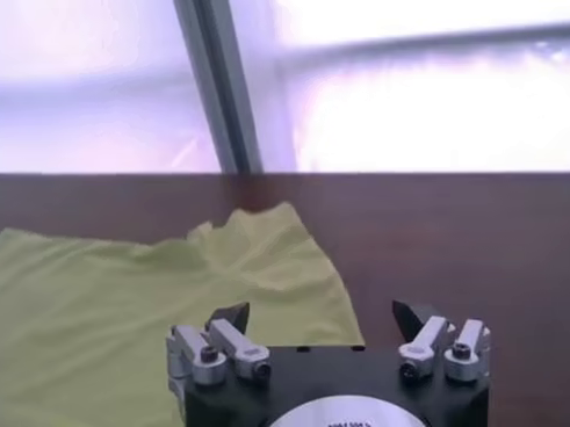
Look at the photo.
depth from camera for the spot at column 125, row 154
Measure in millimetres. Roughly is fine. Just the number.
720
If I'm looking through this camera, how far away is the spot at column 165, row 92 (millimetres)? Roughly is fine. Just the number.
636
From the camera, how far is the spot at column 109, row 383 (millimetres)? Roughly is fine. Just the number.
339
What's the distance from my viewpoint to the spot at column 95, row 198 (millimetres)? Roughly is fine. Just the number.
632
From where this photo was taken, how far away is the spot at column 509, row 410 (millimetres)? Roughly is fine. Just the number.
277
